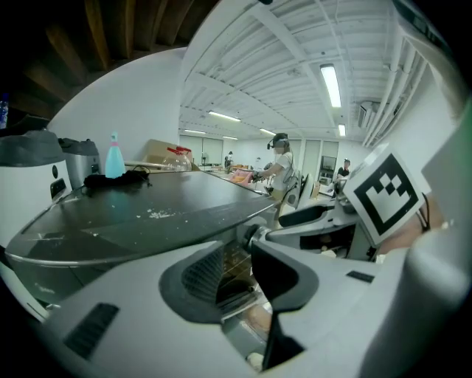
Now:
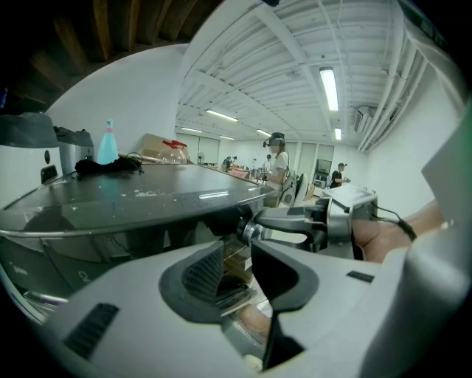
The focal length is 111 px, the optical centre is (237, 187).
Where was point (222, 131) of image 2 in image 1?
[225, 131]
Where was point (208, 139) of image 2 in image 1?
[211, 139]
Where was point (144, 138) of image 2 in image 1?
[149, 144]
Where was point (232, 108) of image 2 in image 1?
[234, 108]
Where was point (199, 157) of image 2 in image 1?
[203, 158]
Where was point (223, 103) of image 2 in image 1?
[224, 104]
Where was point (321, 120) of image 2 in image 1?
[324, 117]
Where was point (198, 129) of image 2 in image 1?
[201, 130]
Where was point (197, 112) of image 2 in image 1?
[199, 114]
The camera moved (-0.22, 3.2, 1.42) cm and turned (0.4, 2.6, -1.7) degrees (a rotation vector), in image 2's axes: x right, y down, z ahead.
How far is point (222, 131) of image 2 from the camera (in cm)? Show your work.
In image 1: (225, 131)
Lens distortion: small
With the camera's turn undone = (225, 131) rotated by (-0.4, -2.6, 1.7) degrees = (222, 131)
Parallax in x = 222 - 222 = 0 px, too small to triangulate
Depth by eye ≈ 512.6 cm
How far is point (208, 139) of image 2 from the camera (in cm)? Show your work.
In image 1: (211, 139)
Lens distortion: small
With the camera's turn undone = (211, 139) rotated by (-0.4, -2.6, 1.7) degrees = (207, 139)
Parallax in x = 207 - 208 = -1 px, too small to triangulate
Depth by eye ≈ 536.8 cm
